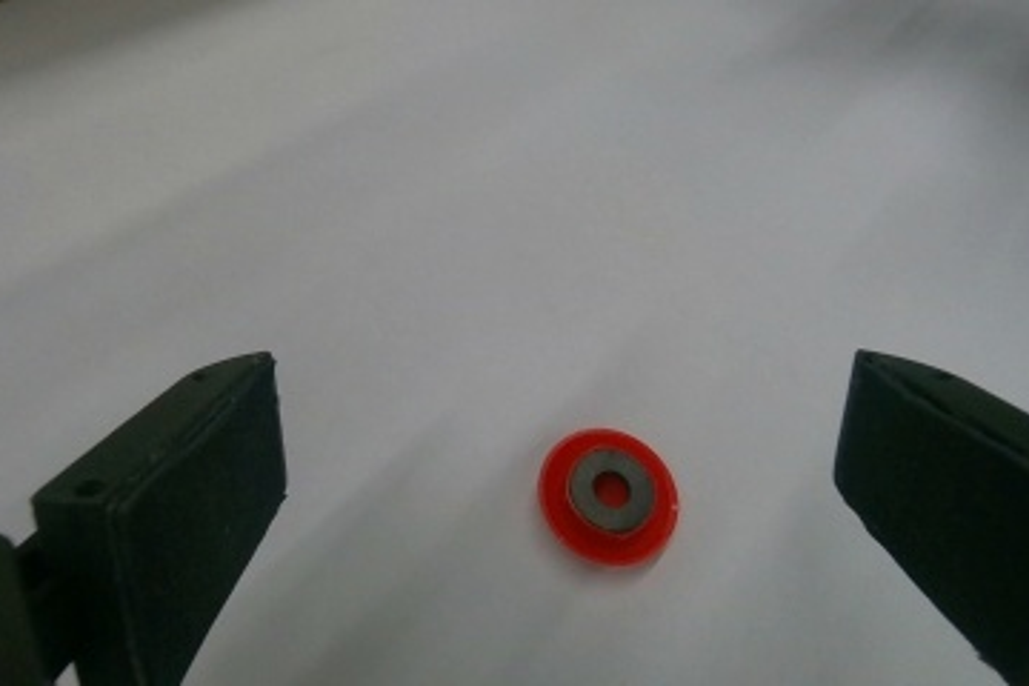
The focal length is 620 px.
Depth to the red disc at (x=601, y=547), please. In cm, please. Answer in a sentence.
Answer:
The red disc at (x=601, y=547) has a depth from the camera of 12.6 centimeters.
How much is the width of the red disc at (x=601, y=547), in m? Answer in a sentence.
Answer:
Edge to edge, the red disc at (x=601, y=547) spans 0.030 meters.
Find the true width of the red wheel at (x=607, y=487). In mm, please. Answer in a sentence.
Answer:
Measured across, the red wheel at (x=607, y=487) comes to 29 millimeters.
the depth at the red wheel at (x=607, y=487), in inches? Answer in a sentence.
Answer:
In camera coordinates, the red wheel at (x=607, y=487) has a depth of 5.2 inches.
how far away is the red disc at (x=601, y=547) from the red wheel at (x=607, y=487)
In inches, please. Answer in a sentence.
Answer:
The Euclidean distance from the red wheel at (x=607, y=487) to the red disc at (x=601, y=547) measures 0.5 inches.
